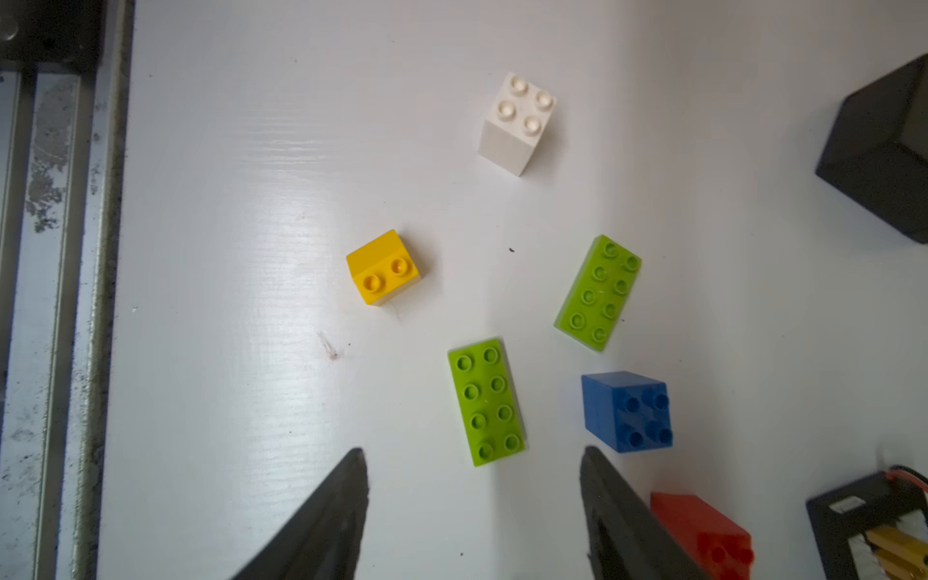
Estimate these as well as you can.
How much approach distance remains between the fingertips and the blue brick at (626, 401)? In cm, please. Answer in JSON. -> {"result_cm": 6.2}
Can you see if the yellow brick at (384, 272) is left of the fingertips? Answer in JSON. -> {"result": true}
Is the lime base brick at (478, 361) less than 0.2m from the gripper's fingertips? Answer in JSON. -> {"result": true}
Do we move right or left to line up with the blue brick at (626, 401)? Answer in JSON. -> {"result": "right"}
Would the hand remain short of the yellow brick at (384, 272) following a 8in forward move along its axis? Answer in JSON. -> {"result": false}
